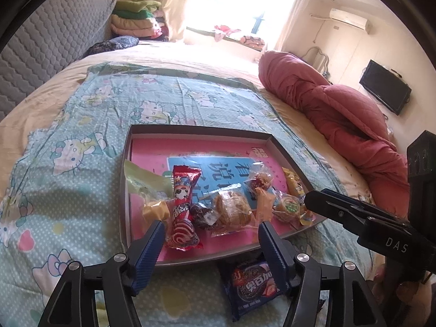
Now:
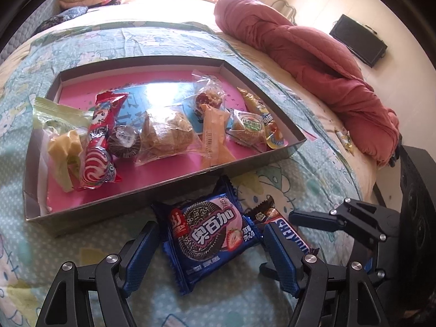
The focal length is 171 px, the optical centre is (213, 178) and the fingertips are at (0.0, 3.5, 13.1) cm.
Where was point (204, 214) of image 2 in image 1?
[255, 273]
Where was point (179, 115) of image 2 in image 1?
[243, 200]
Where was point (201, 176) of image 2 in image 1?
[256, 249]
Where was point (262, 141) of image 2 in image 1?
[296, 218]
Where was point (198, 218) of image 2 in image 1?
[251, 275]
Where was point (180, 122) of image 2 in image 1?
[244, 207]
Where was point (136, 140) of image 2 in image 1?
[216, 220]
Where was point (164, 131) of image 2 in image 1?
[233, 214]
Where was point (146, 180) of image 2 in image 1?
[218, 247]
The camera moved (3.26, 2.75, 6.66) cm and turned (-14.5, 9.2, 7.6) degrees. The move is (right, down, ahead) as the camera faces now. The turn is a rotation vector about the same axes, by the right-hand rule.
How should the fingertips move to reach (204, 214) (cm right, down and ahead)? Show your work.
In image 1: (255, 273)
Lens distortion: too large to triangulate
Depth ~ 11.5 cm
Right of the camera = (x - centre x) * depth / focal length = (204 - 213) * 11.5 / 171 = -0.6 cm
Down from the camera = (y - centre y) * depth / focal length = (214 - 178) * 11.5 / 171 = 2.4 cm
From the fingertips = (right, down, depth) - fingertips = (-0.6, 2.4, 11.5) - (0.0, 3.5, 13.1) = (-0.6, -1.1, -1.6) cm
Between the fingers? maybe
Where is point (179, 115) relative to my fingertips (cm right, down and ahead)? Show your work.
In image 1: (243, 200)
Lens distortion: too large to triangulate
Depth ~ 14.6 cm
Right of the camera ~ -3.0 cm
Down from the camera ~ -5.7 cm
From the fingertips = (right, down, depth) - fingertips = (-3.0, -5.7, 14.6) - (0.0, 3.5, 13.1) = (-3.0, -9.2, 1.5) cm
Between the fingers? no
